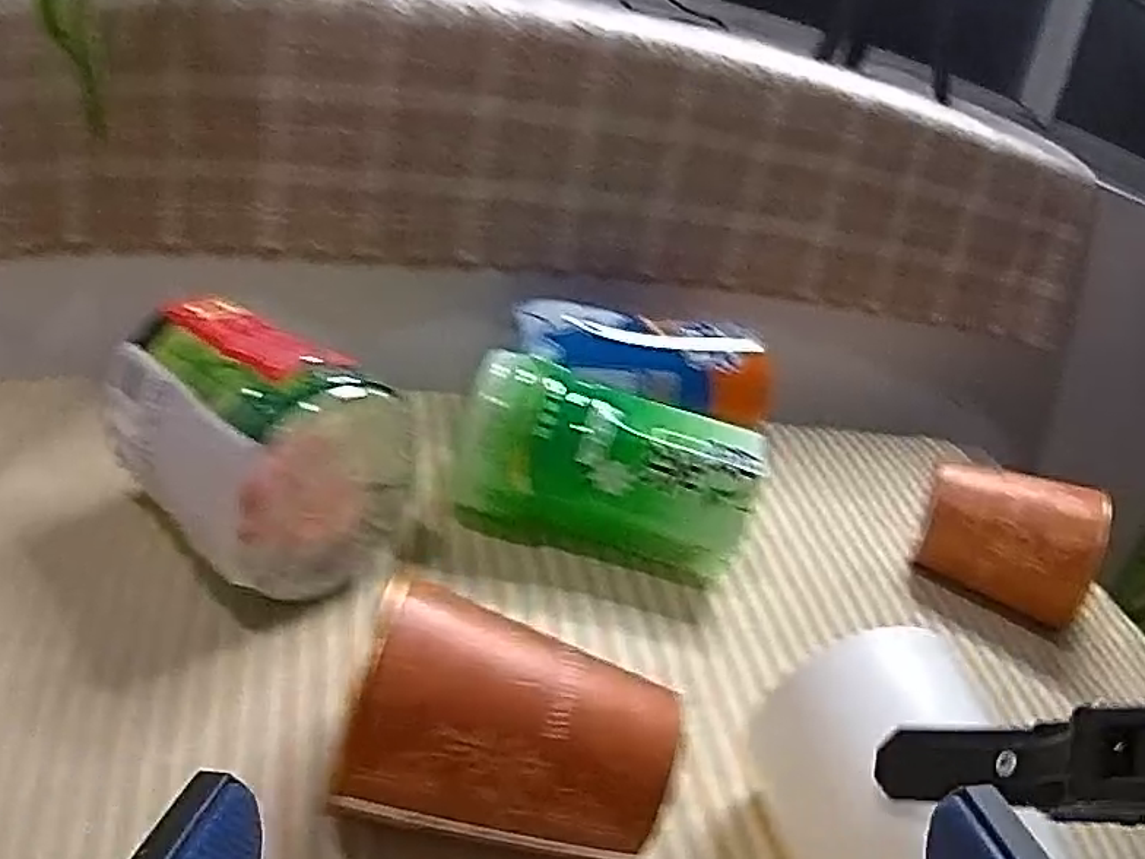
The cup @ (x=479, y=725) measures 5.7 cm across.
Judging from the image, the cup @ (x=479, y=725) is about 8.3 cm long.
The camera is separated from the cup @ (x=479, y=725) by 21.5 cm.
